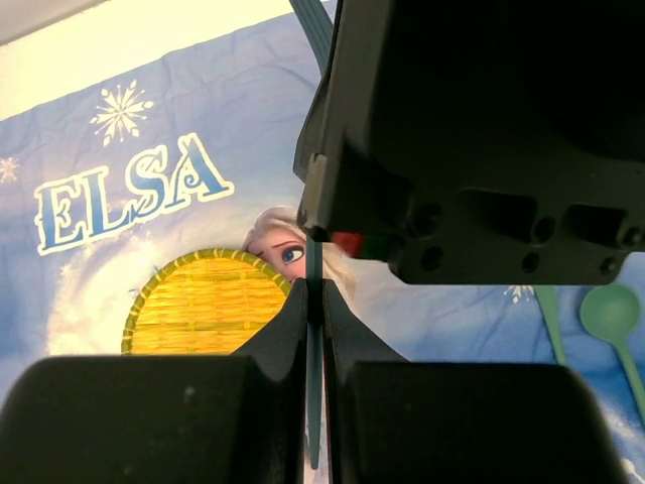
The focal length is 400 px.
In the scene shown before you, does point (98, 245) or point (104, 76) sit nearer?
point (98, 245)

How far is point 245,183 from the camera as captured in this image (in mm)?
373

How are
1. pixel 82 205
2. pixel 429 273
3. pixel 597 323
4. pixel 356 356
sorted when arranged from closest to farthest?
1. pixel 429 273
2. pixel 356 356
3. pixel 597 323
4. pixel 82 205

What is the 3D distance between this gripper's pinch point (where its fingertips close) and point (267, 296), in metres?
0.198

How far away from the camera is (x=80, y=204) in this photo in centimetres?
41.6

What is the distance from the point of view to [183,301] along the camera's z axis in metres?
0.360

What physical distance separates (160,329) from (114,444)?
0.360m

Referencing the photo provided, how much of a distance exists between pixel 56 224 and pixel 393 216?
0.471 m

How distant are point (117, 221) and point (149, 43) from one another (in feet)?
0.655

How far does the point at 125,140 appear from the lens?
0.416m

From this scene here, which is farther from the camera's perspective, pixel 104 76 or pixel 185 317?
pixel 104 76

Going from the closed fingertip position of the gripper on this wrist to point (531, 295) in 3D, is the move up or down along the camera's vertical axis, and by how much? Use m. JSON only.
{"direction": "down", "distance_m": 0.022}

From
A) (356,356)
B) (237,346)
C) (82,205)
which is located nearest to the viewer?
(356,356)

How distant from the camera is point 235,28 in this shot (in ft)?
1.338

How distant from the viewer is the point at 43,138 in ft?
1.445

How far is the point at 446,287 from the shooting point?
1.023ft

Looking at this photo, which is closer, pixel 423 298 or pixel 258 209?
pixel 423 298

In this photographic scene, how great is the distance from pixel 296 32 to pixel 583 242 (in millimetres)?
390

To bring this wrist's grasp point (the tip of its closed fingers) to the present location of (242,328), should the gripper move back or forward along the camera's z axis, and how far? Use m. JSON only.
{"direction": "forward", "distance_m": 0.199}

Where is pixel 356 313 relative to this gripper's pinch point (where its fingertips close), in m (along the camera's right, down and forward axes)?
(0.031, 0.039, 0.180)

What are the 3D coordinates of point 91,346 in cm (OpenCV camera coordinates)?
(-22.6, 10.0, 38.2)

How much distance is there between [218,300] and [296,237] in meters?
0.091

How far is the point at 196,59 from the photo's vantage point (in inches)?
16.19

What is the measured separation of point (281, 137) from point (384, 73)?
349mm

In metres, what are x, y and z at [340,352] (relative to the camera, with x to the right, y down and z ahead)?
(0.004, 0.023, 0.084)

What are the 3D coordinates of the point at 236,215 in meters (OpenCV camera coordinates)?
(-0.081, -0.027, 0.370)

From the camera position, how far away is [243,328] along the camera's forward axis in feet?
1.141
